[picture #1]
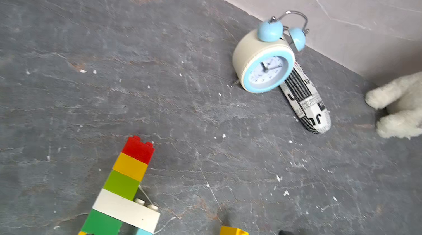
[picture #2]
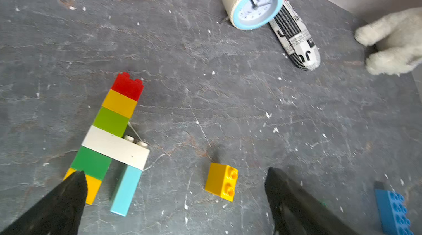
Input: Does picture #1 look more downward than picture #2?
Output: no
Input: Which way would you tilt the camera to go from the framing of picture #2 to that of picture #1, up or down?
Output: up
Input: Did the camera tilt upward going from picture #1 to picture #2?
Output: no
